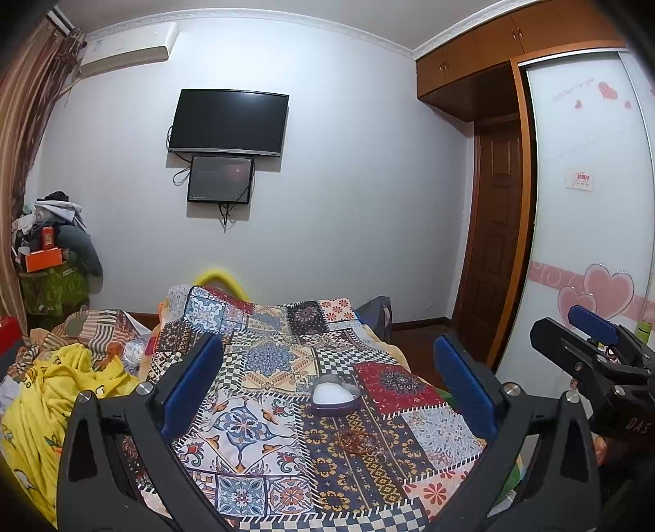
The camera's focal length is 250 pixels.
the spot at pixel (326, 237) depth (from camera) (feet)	6
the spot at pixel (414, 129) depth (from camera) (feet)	6
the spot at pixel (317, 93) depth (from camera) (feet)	5
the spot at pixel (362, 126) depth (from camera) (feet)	5
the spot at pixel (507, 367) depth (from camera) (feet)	3
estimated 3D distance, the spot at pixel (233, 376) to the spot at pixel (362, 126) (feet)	6
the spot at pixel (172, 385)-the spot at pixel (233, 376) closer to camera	spot at pixel (172, 385)
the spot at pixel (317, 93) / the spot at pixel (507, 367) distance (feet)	7
